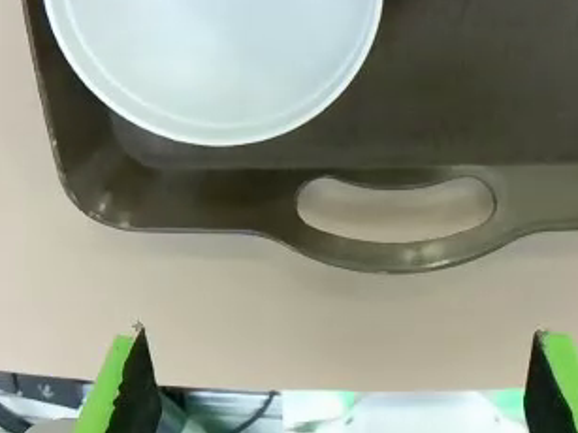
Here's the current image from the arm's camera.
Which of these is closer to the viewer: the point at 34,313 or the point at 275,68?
The point at 275,68.
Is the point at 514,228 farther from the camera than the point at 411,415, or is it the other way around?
It would be the point at 411,415.
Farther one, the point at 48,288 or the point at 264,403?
Probably the point at 264,403.
